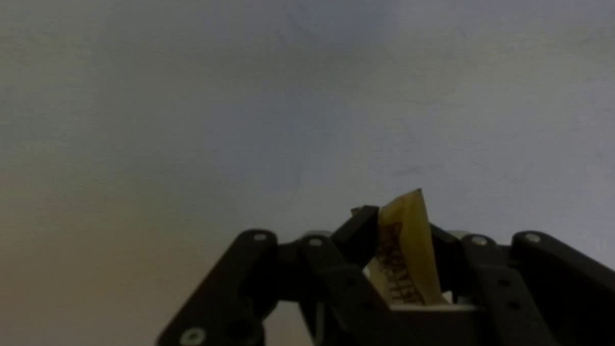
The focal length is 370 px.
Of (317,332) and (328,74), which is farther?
(328,74)

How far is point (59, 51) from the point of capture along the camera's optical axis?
0.607ft

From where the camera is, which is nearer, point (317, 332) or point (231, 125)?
point (317, 332)

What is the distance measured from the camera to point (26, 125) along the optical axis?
0.632 ft

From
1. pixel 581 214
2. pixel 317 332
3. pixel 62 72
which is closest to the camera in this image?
pixel 317 332

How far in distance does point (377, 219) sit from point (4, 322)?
0.223 meters

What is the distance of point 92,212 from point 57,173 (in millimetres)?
27

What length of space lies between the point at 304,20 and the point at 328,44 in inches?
0.66

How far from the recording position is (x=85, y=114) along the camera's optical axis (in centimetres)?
19.2

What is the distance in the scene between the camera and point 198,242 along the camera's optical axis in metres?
0.208

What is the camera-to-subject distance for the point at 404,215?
0.139 meters

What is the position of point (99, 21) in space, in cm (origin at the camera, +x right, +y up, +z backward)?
(-10.1, 7.4, -18.3)

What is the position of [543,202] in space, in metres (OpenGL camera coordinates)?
(0.132, -0.017, -0.207)

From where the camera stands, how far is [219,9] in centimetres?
18.2

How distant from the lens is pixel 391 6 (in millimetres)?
184

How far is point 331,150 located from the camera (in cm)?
19.9

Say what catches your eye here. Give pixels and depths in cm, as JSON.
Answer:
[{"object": "papery yellow packet", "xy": [408, 257], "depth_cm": 13.6}]
